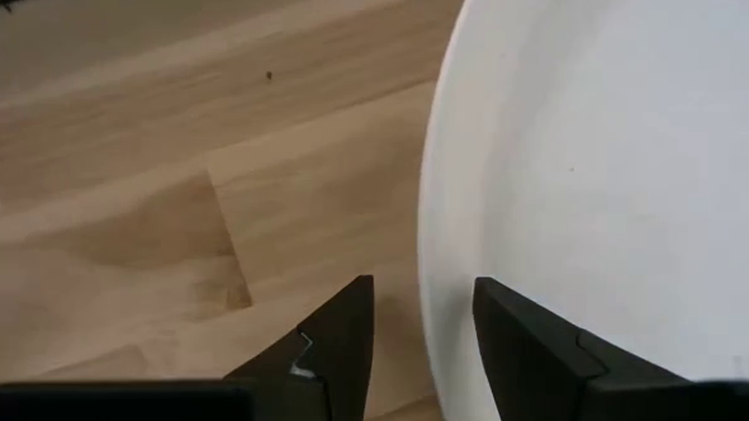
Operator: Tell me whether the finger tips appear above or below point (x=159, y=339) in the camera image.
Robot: The finger tips appear above point (x=159, y=339) in the camera image.
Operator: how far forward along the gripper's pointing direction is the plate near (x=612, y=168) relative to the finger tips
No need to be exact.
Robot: Still 2 centimetres.
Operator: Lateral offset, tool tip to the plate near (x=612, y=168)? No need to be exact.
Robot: Best guess: 6 centimetres to the right.
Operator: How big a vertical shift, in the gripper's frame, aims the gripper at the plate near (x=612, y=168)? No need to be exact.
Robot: 3 centimetres up relative to the gripper axis.
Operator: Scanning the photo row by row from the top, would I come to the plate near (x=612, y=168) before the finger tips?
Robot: Yes.
